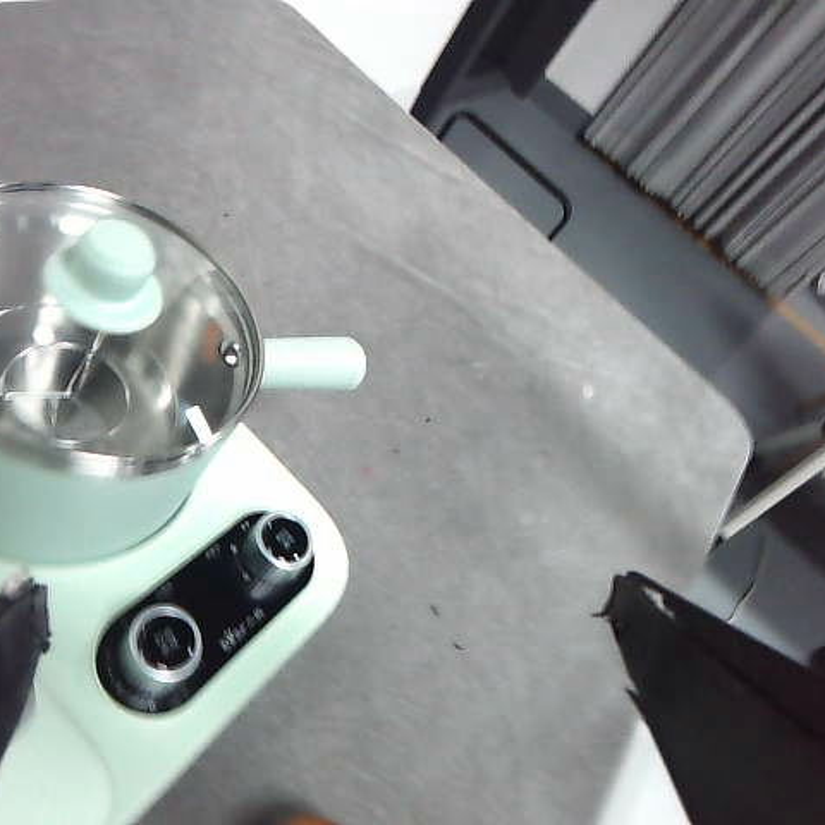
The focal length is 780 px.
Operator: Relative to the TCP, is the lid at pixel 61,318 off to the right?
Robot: no
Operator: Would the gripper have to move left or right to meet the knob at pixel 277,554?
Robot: left
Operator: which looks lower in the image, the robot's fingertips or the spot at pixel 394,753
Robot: the spot at pixel 394,753
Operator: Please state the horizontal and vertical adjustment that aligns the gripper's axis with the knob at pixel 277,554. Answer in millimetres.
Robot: 29 mm to the left; 140 mm down
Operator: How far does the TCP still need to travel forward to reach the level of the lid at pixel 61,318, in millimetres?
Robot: 215 mm
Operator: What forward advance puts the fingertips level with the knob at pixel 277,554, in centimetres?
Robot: 24.9 cm
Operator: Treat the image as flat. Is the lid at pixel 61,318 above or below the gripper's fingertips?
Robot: above
